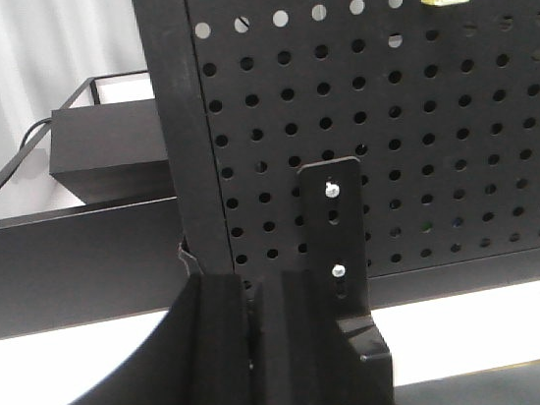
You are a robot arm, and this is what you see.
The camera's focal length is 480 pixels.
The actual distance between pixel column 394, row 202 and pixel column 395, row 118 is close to 46 mm.
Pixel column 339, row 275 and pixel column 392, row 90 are 96 mm apart.
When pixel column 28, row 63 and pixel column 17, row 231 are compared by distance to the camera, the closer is pixel column 17, row 231.
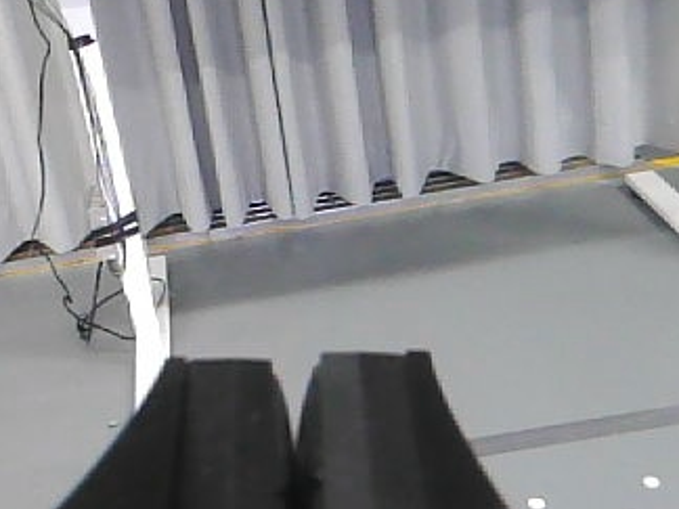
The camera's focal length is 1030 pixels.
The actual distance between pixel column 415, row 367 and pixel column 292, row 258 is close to 2005 mm.
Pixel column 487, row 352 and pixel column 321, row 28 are 740 mm apart.
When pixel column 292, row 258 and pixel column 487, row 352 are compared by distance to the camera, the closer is pixel column 487, row 352.
